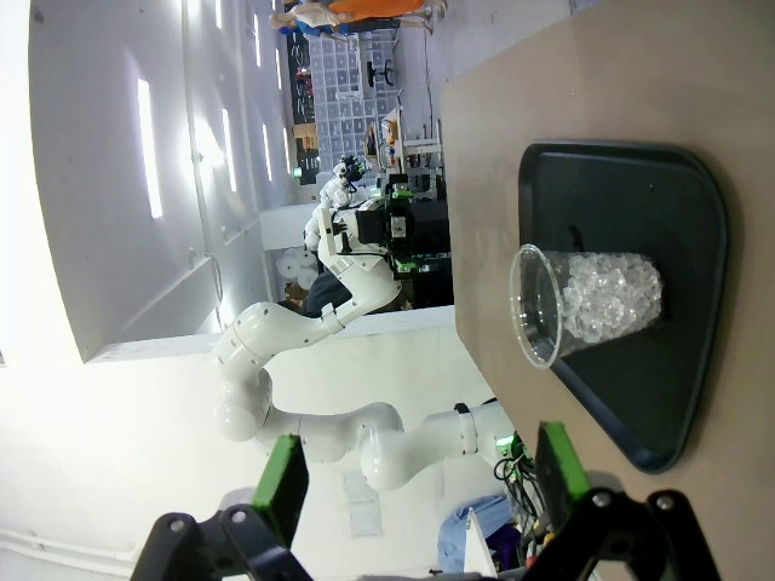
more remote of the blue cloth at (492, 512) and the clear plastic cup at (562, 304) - the blue cloth
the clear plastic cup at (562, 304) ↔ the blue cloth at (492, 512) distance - 92.1 inches
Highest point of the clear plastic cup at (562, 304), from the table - 4.2 inches
